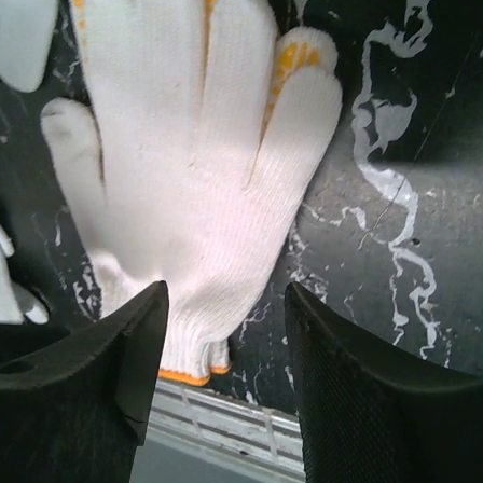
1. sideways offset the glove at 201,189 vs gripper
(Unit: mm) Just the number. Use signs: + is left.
13
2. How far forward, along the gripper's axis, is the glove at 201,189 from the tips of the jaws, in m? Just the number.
0.063
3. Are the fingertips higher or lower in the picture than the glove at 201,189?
lower
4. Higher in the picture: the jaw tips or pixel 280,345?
the jaw tips
